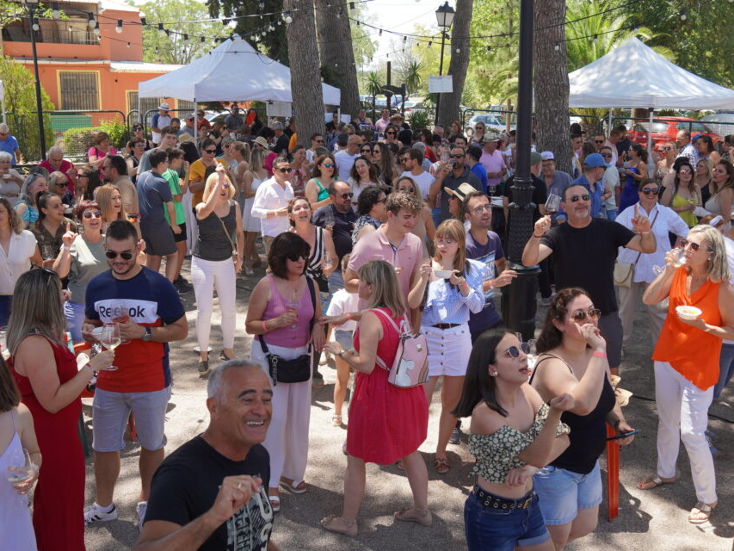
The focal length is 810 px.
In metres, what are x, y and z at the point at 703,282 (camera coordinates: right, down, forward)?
(1.99, 0.04, 4.72)

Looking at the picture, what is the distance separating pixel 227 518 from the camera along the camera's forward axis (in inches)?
93.7

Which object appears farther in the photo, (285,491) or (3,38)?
(3,38)

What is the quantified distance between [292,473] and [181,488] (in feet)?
8.68

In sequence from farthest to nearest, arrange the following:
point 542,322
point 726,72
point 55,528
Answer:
point 726,72 → point 542,322 → point 55,528

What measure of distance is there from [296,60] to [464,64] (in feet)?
33.4

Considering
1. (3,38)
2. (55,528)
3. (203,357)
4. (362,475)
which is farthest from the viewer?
(3,38)

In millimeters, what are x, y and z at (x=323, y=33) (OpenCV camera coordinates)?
(-1132, -6274, 20897)

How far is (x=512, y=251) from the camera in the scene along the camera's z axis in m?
6.34

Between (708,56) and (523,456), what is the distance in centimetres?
2975

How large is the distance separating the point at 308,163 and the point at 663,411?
24.4 ft

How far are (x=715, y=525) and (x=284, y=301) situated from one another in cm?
285

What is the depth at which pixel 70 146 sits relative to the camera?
25.4 m

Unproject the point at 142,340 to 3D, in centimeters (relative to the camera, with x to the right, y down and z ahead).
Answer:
(-119, 35, 431)

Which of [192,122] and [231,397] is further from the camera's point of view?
[192,122]

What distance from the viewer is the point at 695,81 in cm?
1425

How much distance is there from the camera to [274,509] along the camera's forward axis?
4770mm

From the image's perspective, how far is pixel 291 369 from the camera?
4736 mm

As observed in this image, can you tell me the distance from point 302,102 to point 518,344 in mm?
12023

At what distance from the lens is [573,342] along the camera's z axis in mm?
3738

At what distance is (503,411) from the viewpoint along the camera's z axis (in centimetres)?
329

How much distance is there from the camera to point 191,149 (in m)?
11.6

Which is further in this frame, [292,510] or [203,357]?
[203,357]
